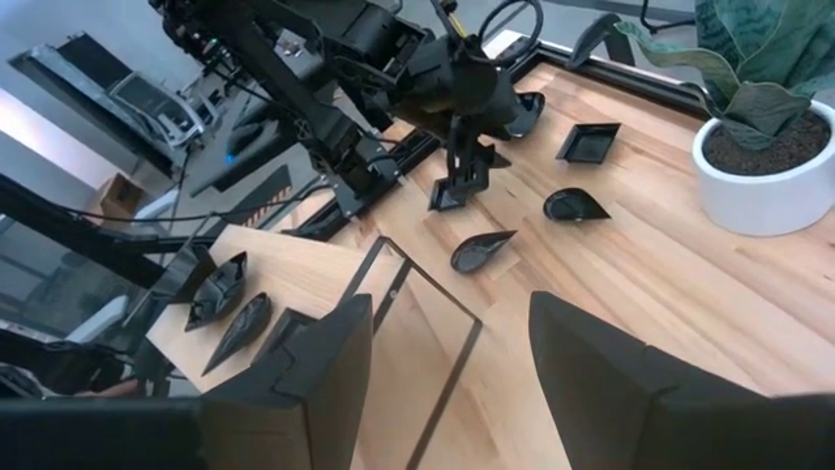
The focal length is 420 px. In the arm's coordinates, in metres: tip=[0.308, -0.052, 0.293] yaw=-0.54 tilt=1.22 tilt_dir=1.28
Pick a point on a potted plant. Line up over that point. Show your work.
Potted plant: at (763, 54)
Spot straight below the gripper: below the picture
Error right in the picture ≈ 0.170 m
Error up in the picture ≈ 0.214 m
Picture right, in the arm's axes = (cos(yaw), sin(yaw)) = (cos(-0.54), sin(-0.54)) = (0.858, -0.514)
Picture up, in the arm's axes = (-sin(yaw), cos(yaw)) = (0.514, 0.858)
Move = error right * picture right + error up * picture up = 0.170 * (0.858, -0.514) + 0.214 * (0.514, 0.858) = (0.256, 0.096) m
Goal = tip + move = (0.308, -0.052) + (0.256, 0.096) = (0.564, 0.044) m
Length of the move = sqrt(0.256^2 + 0.096^2) = 0.273 m
Lined up before the move (within 0.02 m)? 0.273 >= 0.02, so no
